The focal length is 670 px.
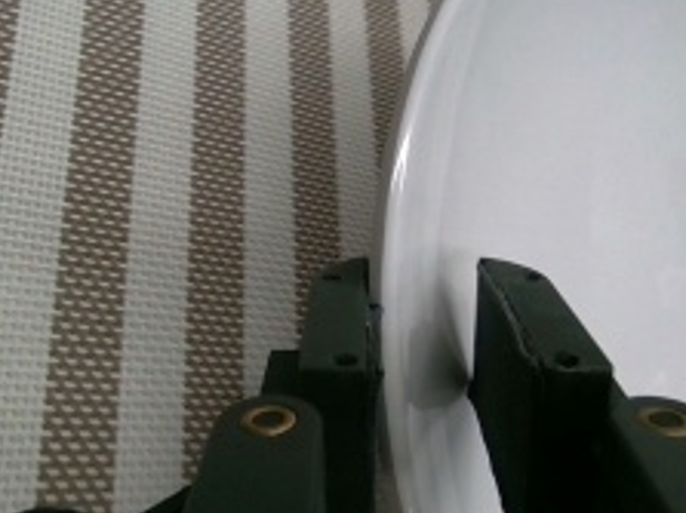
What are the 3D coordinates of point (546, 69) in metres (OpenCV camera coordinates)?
(0.042, -0.039, 0.137)

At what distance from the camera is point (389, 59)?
0.177 m

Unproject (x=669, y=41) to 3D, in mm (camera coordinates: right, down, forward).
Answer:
(83, -55, 168)

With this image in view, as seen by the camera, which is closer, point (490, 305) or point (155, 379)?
point (490, 305)

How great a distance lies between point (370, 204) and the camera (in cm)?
15.7

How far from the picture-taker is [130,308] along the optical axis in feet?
0.392

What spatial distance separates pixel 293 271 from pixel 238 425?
0.075 metres

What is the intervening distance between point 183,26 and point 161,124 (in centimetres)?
2.6

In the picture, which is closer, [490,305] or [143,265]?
[490,305]

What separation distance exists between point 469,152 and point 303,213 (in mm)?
43

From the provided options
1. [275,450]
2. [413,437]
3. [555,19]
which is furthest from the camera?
[555,19]

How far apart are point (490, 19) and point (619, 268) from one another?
68 mm

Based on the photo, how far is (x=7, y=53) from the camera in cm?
12.4

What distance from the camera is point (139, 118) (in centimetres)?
13.3

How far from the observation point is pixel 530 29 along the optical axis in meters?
0.131

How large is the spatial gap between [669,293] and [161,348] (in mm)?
120

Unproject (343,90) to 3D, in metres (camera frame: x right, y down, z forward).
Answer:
(0.000, -0.040, 0.164)

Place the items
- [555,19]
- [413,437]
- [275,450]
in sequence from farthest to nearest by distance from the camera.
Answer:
[555,19] → [413,437] → [275,450]

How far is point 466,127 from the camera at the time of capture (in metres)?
0.115

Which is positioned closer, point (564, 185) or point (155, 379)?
point (155, 379)

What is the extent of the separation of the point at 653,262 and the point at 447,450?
0.093m

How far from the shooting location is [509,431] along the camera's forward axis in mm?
78

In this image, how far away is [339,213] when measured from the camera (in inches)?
5.95
